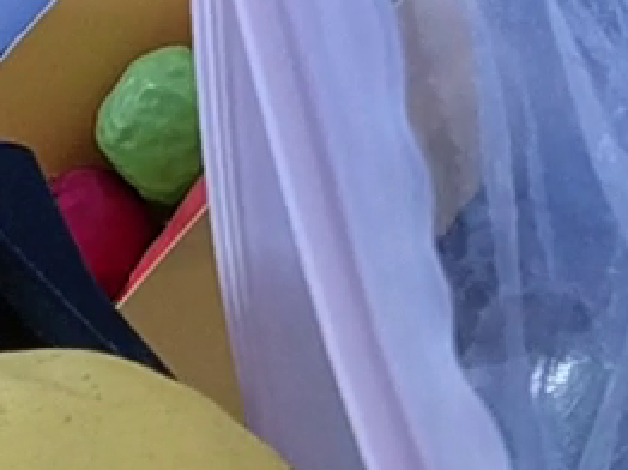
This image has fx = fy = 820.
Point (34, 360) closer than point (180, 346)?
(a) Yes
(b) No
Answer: a
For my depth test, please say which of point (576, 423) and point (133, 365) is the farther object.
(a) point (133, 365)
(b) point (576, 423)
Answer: b
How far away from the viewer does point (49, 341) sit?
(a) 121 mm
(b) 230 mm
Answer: a
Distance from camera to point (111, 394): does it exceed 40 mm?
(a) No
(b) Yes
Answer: b
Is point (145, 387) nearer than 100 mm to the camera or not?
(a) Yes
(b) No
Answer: a
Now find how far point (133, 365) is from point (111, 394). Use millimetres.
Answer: 8 mm
